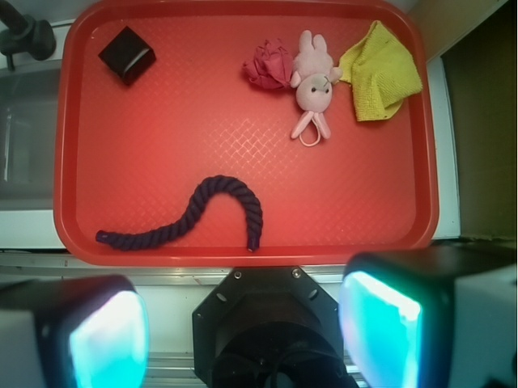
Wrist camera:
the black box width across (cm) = 4
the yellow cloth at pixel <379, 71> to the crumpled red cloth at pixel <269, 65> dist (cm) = 11
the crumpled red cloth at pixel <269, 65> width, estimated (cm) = 5
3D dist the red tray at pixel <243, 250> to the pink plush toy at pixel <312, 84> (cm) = 18
